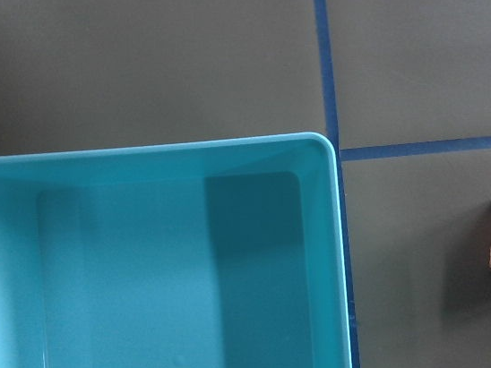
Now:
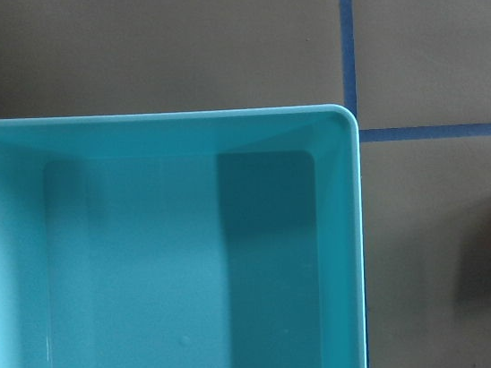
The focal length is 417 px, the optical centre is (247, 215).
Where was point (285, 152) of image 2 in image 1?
[271, 173]
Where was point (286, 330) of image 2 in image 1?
[278, 347]
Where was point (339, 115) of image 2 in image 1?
[316, 142]
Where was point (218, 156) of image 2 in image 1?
[206, 179]
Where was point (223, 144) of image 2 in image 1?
[209, 168]
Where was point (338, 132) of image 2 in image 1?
[317, 156]
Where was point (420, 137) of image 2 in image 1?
[401, 154]
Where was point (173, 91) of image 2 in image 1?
[161, 118]
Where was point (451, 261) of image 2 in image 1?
[436, 274]
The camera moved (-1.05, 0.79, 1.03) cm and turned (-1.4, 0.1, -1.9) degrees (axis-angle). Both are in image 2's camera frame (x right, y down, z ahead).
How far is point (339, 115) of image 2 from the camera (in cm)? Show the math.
In image 1: (316, 142)
Lens distortion: small
Corrected for the turn = (316, 142) rotated by (1.4, -0.1, 1.9) degrees = (318, 134)
Disparity in x = 318 − 339 = -21 px
Pixels from centre = 318 − 247 = 71 px
Depth = (focal length × move right − pixels from centre × move ahead) ÷ disparity = (417 × (-1.05) − 71 × 1.03) ÷ (-21) = (-437.85 − 73.13) ÷ (-21) = -510.98 ÷ (-21) = 24.3 cm
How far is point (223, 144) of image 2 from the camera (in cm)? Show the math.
In image 1: (209, 168)
Lens distortion: small
Corrected for the turn = (209, 168) rotated by (1.4, -0.1, 1.9) degrees = (210, 156)
Disparity in x = 210 − 223 = -13 px
Pixels from centre = 210 − 247 = -37 px
Depth = (focal length × move right − pixels from centre × move ahead) ÷ disparity = (417 × (-1.05) − (-37) × 1.03) ÷ (-13) = (-437.85 − (-38.11)) ÷ (-13) = -399.74 ÷ (-13) = 30.7 cm
